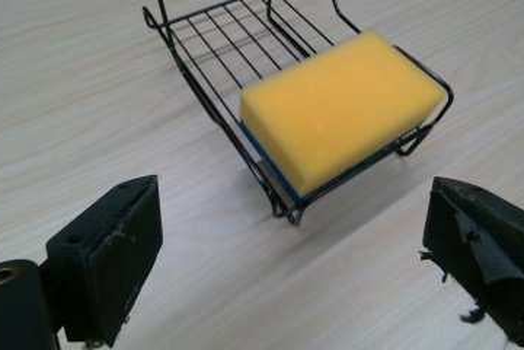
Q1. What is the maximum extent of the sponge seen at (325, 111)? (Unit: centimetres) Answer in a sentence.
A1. Measured along its longest side, the sponge seen at (325, 111) is about 11.2 centimeters.

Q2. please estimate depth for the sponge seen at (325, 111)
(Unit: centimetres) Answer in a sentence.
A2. The estimated depth of the sponge seen at (325, 111) from the camera is 18.2 centimeters.

